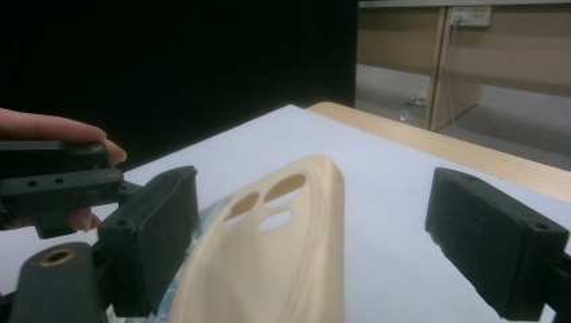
Find the distance between point (321, 57) and the case located at (290, 242). Give it in metres.
Answer:
1.49
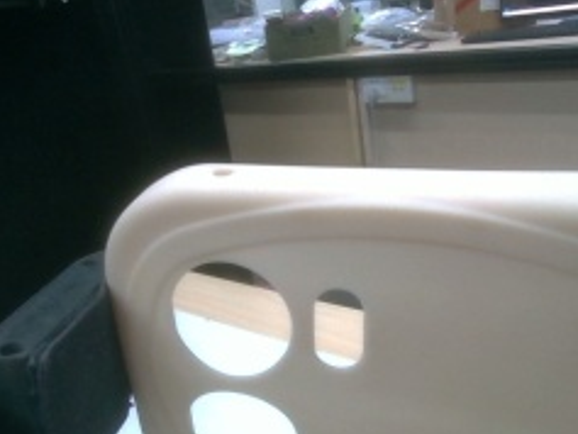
Find the distance between the case located at (484, 308) and point (20, 120). Give it in metres.
Answer:
1.42
